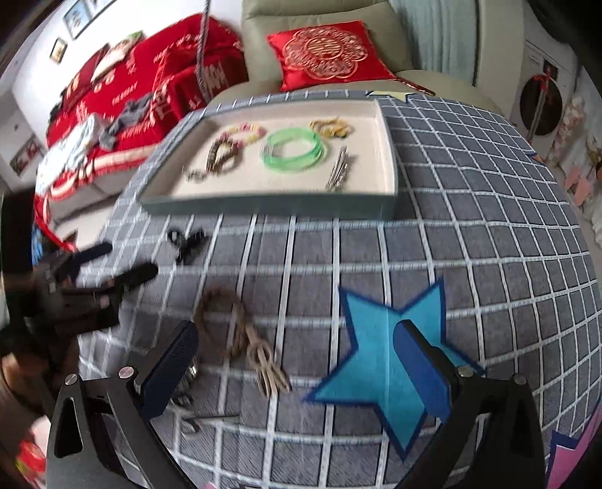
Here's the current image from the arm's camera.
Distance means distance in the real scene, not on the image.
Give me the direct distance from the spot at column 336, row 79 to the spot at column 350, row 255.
Approximately 74.3 cm.
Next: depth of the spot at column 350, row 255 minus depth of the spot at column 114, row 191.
Approximately -94.6 cm.
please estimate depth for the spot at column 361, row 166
Approximately 23.2 cm.
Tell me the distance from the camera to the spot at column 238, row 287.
Approximately 18.7 cm.
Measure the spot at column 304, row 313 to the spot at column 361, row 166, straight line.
Approximately 16.7 cm.
